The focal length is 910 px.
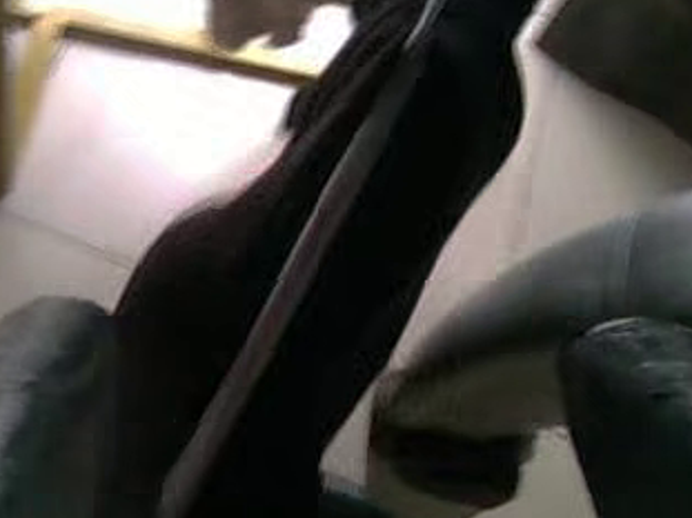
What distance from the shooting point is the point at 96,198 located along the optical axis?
94.8 cm

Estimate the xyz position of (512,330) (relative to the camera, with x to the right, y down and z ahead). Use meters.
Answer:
(0.077, 0.034, 0.429)

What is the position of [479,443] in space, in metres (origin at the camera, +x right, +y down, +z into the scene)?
(0.074, 0.105, 0.515)

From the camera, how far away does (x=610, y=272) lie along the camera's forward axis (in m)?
0.382

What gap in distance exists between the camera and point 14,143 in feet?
2.927

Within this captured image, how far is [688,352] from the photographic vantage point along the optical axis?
0.091 m

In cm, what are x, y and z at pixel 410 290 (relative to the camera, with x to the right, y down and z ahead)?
(1.7, 0.9, 24.7)

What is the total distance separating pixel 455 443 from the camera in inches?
20.50

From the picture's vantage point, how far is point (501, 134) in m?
0.252

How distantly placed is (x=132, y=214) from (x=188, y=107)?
0.512ft

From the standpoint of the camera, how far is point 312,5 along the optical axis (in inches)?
23.46

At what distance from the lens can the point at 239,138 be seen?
3.380 feet

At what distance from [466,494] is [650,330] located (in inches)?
18.19

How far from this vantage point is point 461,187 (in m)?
0.245
